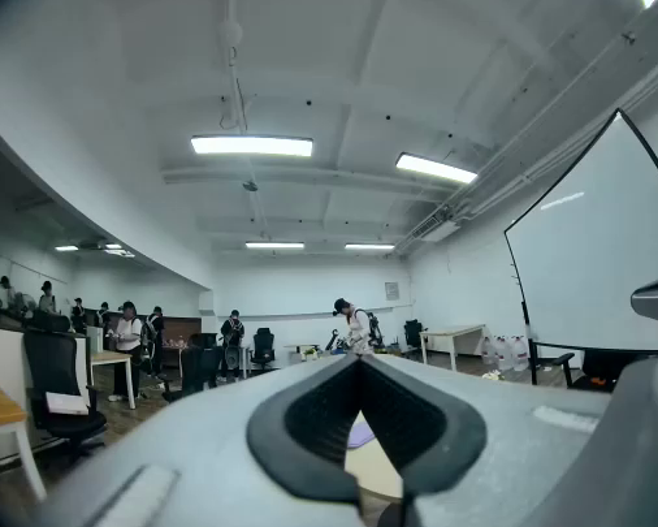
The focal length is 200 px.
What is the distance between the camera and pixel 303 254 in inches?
219.54

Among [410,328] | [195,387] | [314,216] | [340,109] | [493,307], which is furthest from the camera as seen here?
[410,328]

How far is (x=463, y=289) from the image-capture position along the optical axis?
366.8cm

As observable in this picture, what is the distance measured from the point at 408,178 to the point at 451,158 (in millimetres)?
842

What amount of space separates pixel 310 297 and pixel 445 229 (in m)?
3.742

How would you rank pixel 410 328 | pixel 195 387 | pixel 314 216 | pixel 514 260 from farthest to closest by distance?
pixel 410 328, pixel 314 216, pixel 195 387, pixel 514 260

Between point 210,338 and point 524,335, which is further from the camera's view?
point 524,335

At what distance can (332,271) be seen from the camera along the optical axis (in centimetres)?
556.8

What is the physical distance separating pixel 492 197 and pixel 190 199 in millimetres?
5351

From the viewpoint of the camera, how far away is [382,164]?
293.9 centimetres

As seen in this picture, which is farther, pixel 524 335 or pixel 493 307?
pixel 493 307

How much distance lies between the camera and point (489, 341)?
2784 mm

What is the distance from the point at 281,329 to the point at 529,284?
5072mm

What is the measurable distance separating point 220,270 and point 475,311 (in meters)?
6.228

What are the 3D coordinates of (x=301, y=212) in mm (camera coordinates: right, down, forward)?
(-601, -1067, 4093)

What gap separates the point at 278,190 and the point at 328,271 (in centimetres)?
277.6

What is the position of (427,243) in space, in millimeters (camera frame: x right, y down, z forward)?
(2691, -537, 4969)

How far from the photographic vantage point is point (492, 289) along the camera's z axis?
2923 mm

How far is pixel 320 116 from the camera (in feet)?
7.129

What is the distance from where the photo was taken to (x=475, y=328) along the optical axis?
3.035 meters

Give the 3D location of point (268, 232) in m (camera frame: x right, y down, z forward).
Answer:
(-1.325, -0.673, 4.236)

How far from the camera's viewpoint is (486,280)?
3.047 metres

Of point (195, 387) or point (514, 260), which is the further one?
point (195, 387)
